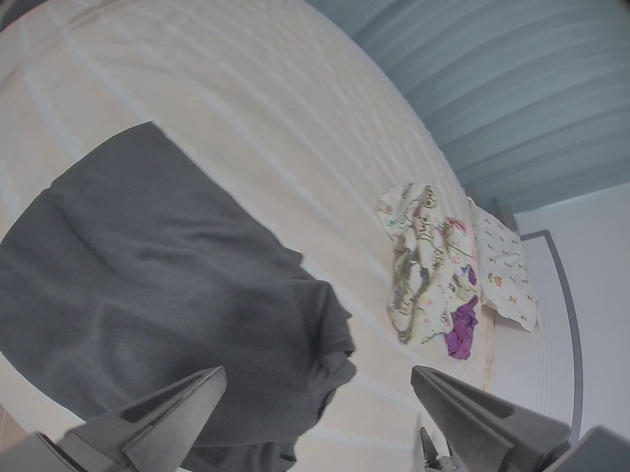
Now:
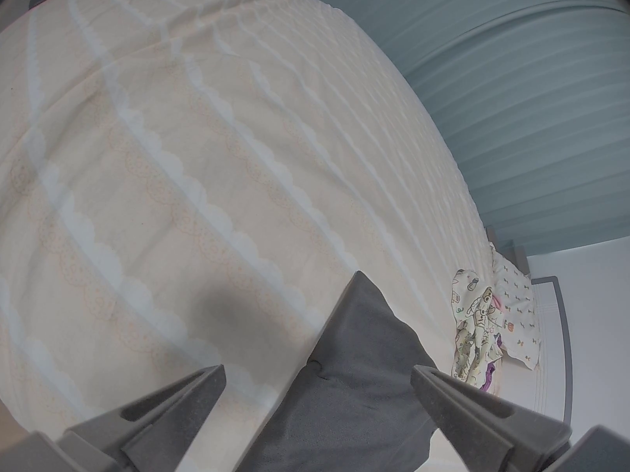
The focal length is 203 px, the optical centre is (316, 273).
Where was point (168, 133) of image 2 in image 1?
out of view
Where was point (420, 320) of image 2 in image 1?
[284, 201]
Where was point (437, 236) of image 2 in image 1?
[346, 136]
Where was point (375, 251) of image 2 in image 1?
[193, 114]
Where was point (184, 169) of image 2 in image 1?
out of view
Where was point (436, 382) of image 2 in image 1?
on the gripper
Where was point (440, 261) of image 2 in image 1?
[350, 160]
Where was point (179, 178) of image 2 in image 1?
out of view
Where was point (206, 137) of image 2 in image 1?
out of view
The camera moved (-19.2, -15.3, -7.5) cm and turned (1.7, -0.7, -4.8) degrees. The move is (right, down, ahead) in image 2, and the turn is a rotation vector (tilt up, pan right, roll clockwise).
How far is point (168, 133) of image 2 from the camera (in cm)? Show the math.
In image 1: out of view, so can't triangulate
Estimated depth ≈ 11.6 cm
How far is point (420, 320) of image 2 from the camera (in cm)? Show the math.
In image 1: (284, 201)
Lens distortion: too large to triangulate
Estimated depth ≈ 29.7 cm
